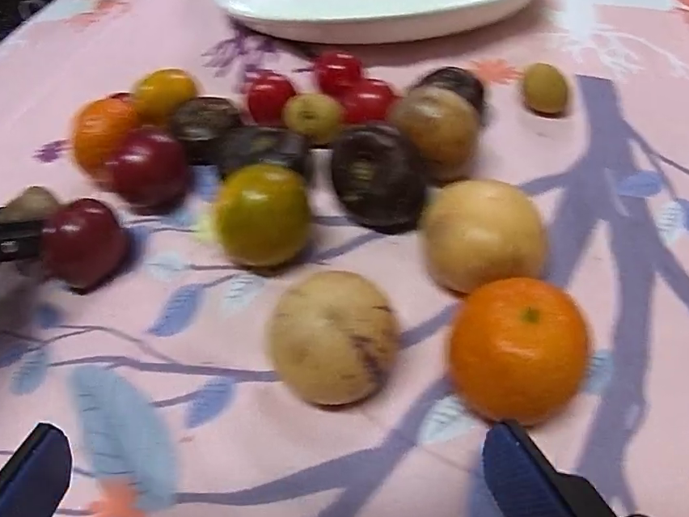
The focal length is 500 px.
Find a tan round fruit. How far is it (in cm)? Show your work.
Pixel: (332, 330)
Endpoints: (333, 271), (333, 405)
Size in the image = 405 - 271 = 134 px
Physical size ≈ 4.0 cm
Distance from the camera = focal length × physical size / size in the image = 500 × 4.0 / 134 = 14.9 cm
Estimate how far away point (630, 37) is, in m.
0.230
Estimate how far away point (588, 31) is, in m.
0.244
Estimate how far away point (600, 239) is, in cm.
16.4
